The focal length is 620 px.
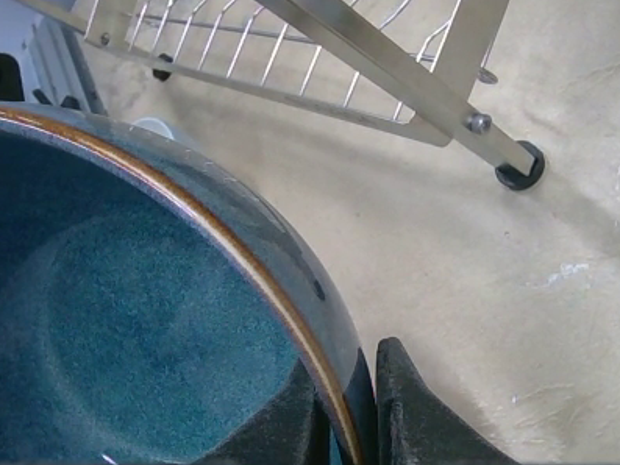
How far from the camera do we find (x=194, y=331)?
0.547 ft

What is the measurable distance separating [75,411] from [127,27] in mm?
424

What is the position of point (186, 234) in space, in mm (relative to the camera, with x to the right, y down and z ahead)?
(-30, 1, 155)

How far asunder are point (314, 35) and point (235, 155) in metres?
0.279

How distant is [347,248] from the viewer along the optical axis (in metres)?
0.369

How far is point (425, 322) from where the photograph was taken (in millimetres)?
317

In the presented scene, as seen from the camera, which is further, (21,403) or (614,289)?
(614,289)

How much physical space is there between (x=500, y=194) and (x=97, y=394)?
21.1 centimetres

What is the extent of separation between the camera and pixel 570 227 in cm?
27.2

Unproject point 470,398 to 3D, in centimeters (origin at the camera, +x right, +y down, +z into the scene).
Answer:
(7.8, 8.1, 28.8)

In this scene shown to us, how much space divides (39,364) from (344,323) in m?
0.106

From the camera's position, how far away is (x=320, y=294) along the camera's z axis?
110mm

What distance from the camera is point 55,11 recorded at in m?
0.501

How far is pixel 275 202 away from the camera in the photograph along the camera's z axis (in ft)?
1.403

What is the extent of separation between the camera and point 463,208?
0.317 meters

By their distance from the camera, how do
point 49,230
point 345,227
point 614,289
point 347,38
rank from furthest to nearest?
point 345,227, point 614,289, point 347,38, point 49,230

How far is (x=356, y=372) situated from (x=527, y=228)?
206mm

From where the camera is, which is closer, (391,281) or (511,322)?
(511,322)

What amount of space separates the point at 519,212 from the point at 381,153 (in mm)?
101

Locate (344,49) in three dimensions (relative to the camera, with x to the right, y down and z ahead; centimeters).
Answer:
(1.2, -5.9, 20.3)

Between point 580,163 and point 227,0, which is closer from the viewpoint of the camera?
point 580,163

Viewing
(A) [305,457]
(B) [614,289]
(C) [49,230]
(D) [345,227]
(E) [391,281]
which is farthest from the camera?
(D) [345,227]

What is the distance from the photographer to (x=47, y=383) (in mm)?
178
